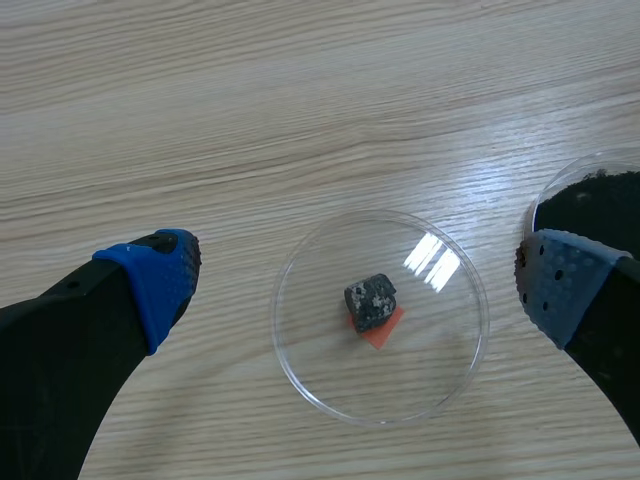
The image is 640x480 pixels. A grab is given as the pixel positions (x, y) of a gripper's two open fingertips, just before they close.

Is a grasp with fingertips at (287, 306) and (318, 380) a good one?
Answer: No

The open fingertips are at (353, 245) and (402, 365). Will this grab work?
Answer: Yes

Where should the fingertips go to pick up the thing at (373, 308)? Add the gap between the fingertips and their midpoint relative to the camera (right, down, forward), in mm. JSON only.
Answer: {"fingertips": [[320, 298], [420, 309]], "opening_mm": 44, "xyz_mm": [21, 25, 175]}

